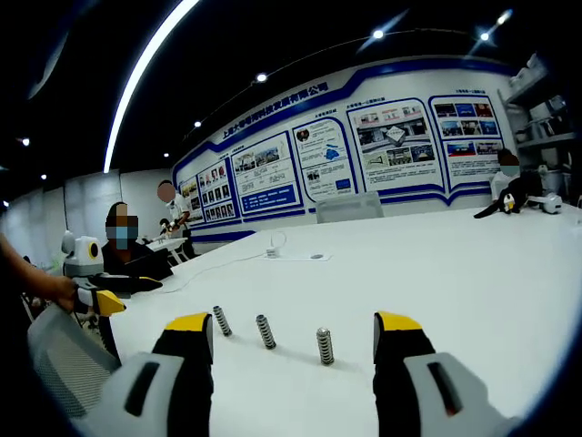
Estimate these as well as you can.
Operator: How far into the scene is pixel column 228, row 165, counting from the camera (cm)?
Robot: About 309.5 cm
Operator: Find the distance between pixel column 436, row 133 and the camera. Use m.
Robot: About 1.496 m
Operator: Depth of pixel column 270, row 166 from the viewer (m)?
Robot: About 2.671 m
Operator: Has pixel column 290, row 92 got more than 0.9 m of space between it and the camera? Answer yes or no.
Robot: Yes
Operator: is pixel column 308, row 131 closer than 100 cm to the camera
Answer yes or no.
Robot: No
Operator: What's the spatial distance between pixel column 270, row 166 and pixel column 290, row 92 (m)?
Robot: About 1.146 m
